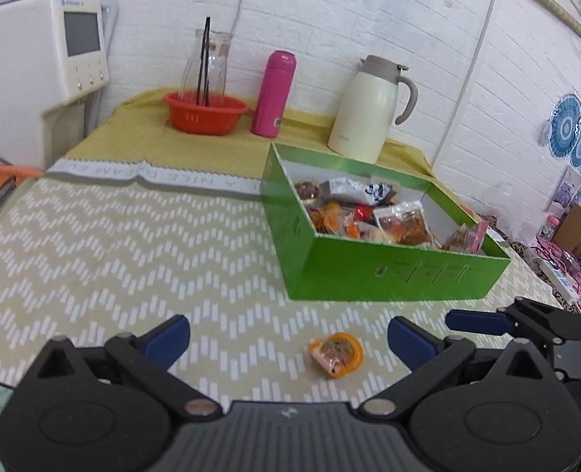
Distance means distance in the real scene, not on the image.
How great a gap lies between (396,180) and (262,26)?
0.475m

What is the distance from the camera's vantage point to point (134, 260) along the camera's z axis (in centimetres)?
23.9

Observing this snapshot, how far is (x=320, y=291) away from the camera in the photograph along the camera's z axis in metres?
0.257

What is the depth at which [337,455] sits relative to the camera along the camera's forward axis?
44 mm

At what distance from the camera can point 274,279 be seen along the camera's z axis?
27.2 centimetres

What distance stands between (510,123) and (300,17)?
2.617 ft

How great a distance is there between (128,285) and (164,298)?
3.3cm

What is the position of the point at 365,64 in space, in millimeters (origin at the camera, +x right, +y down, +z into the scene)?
(172, -398, 611)

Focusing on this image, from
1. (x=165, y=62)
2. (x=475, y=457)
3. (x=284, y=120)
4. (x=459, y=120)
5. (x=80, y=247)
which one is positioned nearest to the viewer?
(x=475, y=457)

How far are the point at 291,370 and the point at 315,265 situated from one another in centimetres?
8.3

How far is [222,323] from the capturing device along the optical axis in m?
0.216

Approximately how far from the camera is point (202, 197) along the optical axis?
0.356 m

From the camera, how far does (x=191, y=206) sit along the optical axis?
334 mm

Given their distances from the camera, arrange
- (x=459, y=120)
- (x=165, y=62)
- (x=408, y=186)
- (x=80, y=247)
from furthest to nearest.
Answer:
(x=459, y=120) > (x=165, y=62) > (x=408, y=186) > (x=80, y=247)

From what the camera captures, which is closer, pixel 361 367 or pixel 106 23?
pixel 361 367

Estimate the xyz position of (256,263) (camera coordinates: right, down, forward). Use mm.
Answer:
(-32, 26, 284)

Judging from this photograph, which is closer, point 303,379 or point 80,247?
point 303,379

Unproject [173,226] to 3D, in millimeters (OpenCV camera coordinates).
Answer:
(-119, -10, 294)

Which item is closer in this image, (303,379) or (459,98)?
(303,379)

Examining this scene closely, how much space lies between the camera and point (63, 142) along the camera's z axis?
1.669 ft

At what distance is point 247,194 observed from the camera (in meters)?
0.393

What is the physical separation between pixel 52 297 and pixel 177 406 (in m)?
0.198

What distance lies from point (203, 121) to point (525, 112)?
107.9cm
